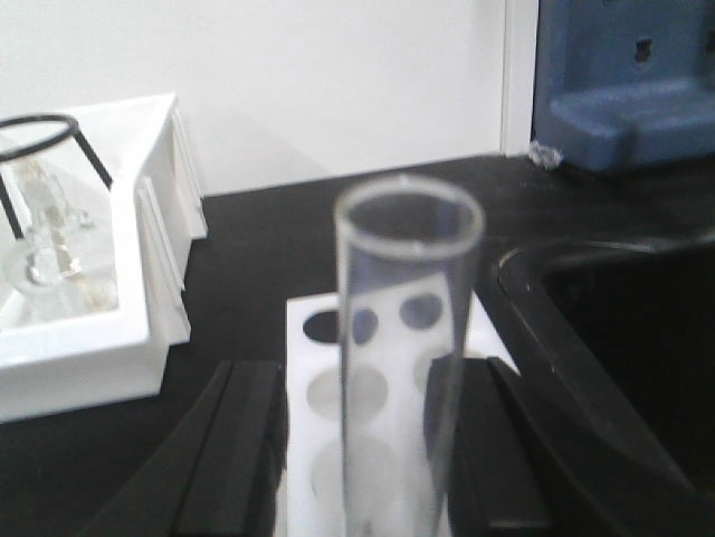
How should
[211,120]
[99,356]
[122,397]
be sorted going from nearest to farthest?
[99,356], [122,397], [211,120]

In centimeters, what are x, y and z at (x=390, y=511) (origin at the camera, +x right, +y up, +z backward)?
(0.6, -4.4, -9.5)

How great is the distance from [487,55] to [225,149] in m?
0.263

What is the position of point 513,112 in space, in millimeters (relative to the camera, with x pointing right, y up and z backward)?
(153, 135, -538)

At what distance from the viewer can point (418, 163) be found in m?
0.560

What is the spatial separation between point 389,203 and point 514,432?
0.135 ft

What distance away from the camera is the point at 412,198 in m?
0.086

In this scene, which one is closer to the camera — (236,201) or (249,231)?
(249,231)

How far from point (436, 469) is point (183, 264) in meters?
0.352

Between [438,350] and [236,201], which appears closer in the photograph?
[438,350]

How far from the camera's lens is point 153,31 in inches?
18.50

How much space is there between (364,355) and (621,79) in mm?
528

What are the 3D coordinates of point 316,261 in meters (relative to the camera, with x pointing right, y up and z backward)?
(-0.030, -0.007, -0.417)

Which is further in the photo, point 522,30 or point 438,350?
point 522,30

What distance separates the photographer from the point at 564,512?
0.228 ft

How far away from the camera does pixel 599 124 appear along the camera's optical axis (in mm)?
461

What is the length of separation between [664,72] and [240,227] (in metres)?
0.417

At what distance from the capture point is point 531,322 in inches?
13.04

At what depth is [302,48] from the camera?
493 millimetres

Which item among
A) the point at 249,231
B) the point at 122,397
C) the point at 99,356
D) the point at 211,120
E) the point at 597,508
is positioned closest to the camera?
the point at 597,508

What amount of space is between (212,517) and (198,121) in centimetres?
48.3

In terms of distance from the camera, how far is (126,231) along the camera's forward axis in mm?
272

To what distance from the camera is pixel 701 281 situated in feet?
1.314
